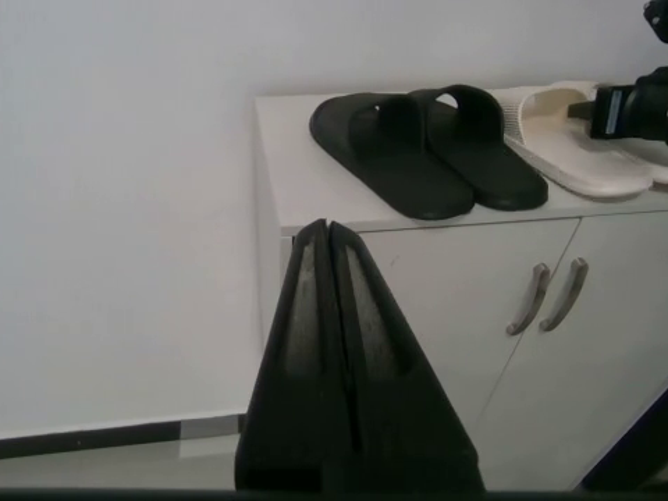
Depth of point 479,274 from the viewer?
Approximately 449 mm
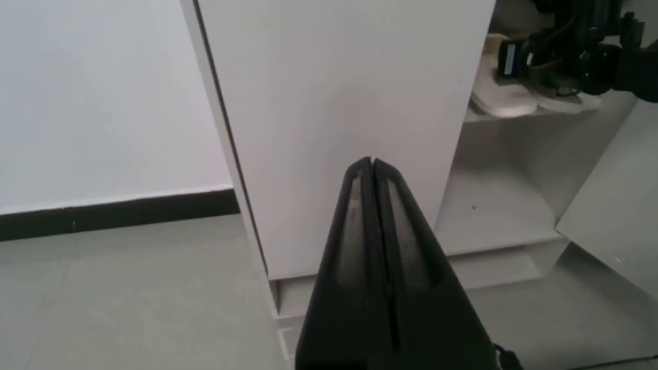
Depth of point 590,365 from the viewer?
Approximately 617 mm
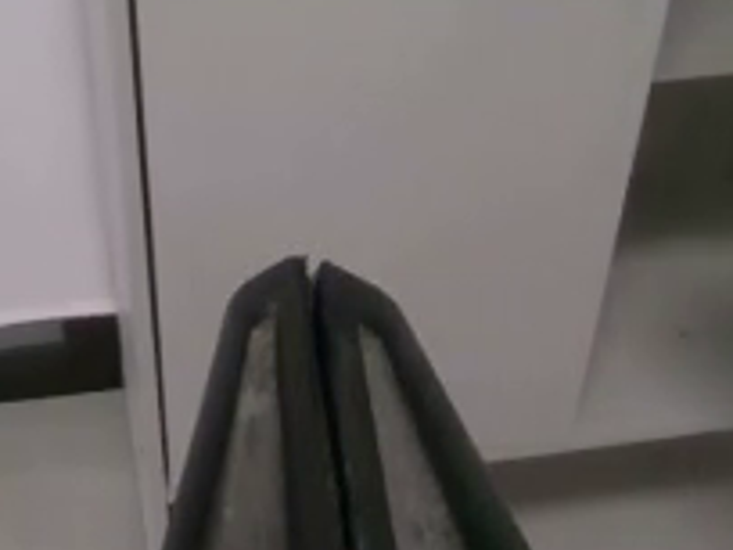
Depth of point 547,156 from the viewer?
Approximately 648 mm
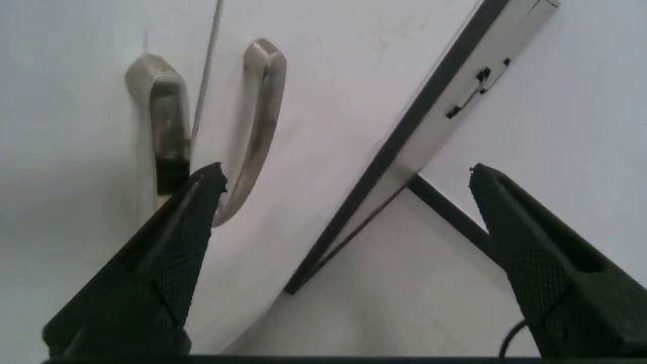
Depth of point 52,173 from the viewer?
Approximately 116 mm
